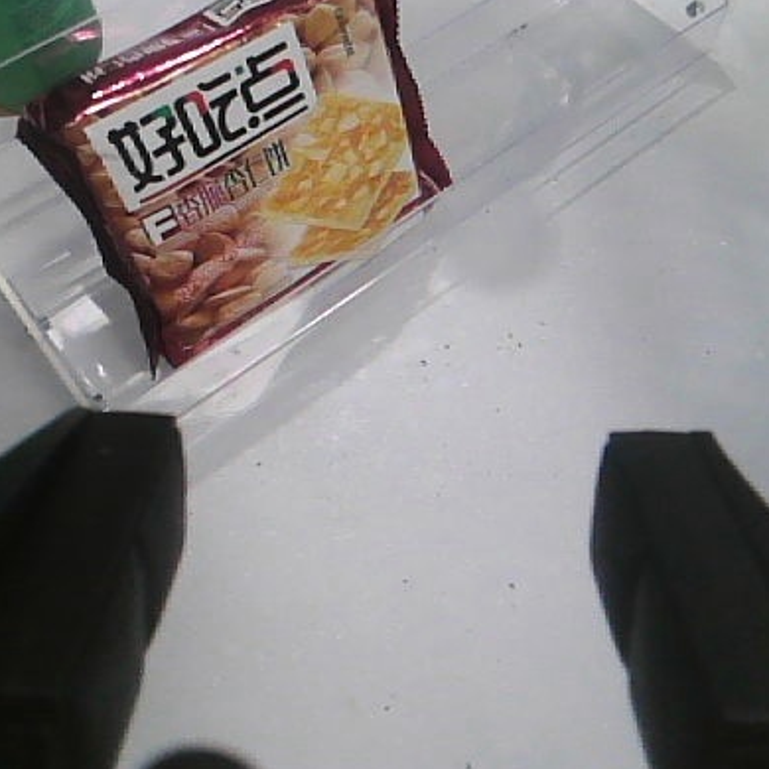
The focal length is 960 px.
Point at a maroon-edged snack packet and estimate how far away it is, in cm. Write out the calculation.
Location: (247, 150)
Endpoints: (95, 239), (404, 60)
Size in pixels = sqrt((404 - 95)^2 + (239 - 60)^2) = 357 px
True size: about 13.4 cm
Distance = focal length * true size / size in pixels = 960 * 13.4 / 357 = 36.0 cm
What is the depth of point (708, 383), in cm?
39.3
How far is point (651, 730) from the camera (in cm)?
9.0
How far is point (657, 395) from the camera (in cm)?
39.0
